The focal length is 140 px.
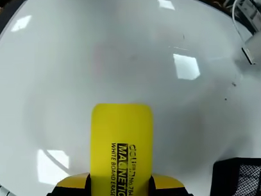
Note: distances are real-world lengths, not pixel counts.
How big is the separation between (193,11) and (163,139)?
0.358m

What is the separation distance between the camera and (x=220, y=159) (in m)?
0.171

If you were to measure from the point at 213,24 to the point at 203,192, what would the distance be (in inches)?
15.96

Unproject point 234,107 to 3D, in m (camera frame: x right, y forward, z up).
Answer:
(0.207, 0.208, -0.010)

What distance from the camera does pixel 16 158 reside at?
0.132 meters

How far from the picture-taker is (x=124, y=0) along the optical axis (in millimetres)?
269

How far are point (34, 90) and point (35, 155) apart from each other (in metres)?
0.097

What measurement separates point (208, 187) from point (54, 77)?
29.8 cm

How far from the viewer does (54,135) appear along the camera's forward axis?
0.505 ft

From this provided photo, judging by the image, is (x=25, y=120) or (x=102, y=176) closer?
(x=102, y=176)

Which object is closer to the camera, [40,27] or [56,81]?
[56,81]

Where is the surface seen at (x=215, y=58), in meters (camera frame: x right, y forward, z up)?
(0.183, 0.240, 0.090)

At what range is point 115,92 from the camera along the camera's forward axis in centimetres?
18.4

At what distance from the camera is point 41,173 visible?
13.3 centimetres

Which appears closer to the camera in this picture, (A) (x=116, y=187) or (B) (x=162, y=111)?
(A) (x=116, y=187)

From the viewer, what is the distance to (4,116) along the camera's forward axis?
0.486 feet

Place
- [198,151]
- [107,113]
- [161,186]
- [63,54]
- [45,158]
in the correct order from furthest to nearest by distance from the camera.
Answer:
[63,54]
[198,151]
[45,158]
[107,113]
[161,186]

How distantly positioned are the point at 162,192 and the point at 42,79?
211 millimetres

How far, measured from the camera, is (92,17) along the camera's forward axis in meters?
0.235

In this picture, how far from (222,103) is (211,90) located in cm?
3.2

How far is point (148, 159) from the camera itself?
0.294 ft

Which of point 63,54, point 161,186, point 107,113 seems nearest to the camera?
point 161,186

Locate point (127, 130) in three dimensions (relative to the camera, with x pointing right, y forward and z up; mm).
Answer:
(-2, 95, -23)
